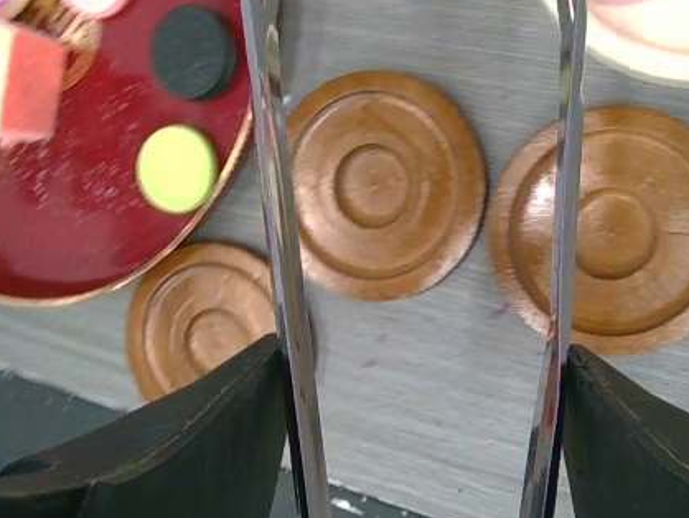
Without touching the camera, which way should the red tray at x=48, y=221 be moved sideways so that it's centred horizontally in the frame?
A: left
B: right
B
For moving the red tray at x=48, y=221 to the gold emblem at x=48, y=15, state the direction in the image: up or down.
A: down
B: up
B
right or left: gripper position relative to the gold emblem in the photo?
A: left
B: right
B
